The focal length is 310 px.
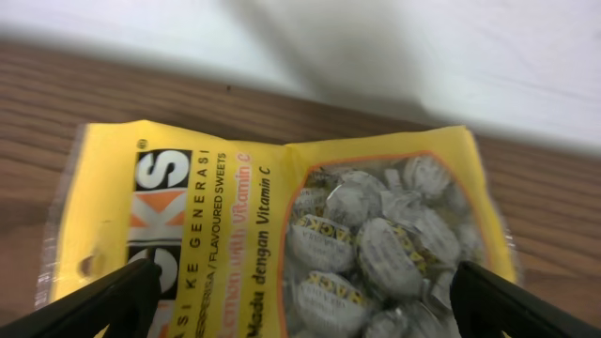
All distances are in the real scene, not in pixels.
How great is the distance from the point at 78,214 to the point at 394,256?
4.27 inches

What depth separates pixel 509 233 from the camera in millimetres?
146

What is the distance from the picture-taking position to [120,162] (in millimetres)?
110

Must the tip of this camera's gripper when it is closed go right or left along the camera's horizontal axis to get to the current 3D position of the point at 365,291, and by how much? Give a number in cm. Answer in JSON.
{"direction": "right", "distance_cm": 2.2}

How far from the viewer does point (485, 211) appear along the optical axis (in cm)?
12.0

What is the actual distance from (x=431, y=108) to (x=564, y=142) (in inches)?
3.17

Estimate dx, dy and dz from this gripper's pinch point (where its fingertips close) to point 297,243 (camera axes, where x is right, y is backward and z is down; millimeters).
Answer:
(-1, -11, -8)

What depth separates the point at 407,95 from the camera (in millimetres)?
163

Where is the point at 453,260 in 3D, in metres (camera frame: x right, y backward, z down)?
(0.053, -0.106, 0.032)

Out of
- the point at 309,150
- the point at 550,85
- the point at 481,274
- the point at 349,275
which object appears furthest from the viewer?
the point at 550,85

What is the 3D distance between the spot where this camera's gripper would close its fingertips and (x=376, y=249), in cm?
2.8

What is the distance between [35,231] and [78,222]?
4.2cm

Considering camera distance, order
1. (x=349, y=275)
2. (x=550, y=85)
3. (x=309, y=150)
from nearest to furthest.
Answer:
(x=349, y=275), (x=309, y=150), (x=550, y=85)

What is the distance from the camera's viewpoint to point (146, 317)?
0.089m

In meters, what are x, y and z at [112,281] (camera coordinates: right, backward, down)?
(-0.048, -0.076, 0.028)

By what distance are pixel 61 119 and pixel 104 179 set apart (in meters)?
0.064

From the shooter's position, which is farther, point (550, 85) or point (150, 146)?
point (550, 85)

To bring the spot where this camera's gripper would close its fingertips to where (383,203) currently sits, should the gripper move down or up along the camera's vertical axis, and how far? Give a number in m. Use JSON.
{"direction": "up", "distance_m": 0.021}

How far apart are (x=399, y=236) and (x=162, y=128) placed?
9.7 cm

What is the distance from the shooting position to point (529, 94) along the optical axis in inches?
6.10

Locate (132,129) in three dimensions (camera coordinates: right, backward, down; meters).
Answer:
(-0.065, -0.115, -0.015)

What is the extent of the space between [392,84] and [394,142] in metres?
0.045

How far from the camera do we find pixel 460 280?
9.2 cm

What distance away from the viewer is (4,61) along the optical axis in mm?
152

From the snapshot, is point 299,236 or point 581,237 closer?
point 299,236

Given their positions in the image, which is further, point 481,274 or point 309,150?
point 309,150

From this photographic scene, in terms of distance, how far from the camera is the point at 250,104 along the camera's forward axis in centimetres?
15.7
